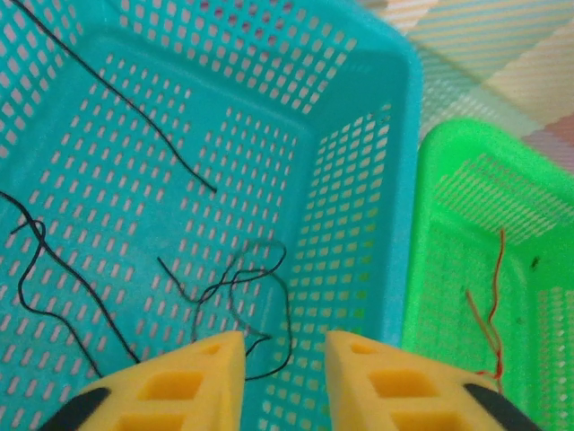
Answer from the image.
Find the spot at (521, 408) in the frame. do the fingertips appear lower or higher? In the frame, the fingertips appear higher than the spot at (521, 408).
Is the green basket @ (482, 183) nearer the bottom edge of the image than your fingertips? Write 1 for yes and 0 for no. 0.
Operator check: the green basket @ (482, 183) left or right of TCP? Right, I think.
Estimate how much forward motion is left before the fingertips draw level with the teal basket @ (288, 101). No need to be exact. 25 centimeters more.
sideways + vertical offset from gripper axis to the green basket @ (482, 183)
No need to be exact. Go 18 centimeters right and 4 centimeters down.
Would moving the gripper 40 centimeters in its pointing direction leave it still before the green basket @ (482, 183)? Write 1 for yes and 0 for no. 0
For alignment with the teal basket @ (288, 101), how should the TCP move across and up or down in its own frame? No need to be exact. You'd move 1 centimeter right and 3 centimeters up.
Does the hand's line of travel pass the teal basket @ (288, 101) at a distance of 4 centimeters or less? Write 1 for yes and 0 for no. 1
